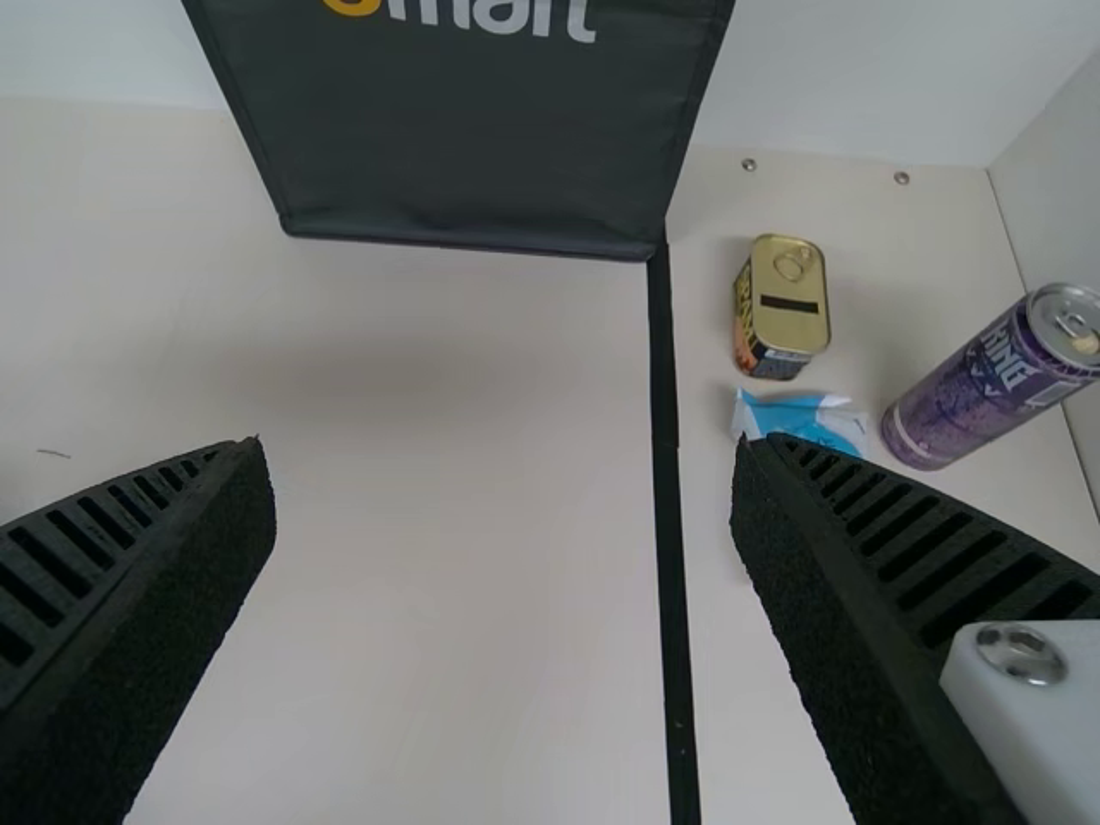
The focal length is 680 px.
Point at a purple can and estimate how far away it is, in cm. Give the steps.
Pixel: (1037, 353)
Edge pixels: (974, 339), (1023, 420)
Apparent span = sqrt((1023 - 974)**2 + (420 - 339)**2) = 95 px
True span ~ 5.4 cm
Distance = focal length * true span / apparent span = 680 * 5.4 / 95 = 38.7 cm
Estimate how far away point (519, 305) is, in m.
0.51
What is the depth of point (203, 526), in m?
0.09
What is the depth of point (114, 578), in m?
0.08
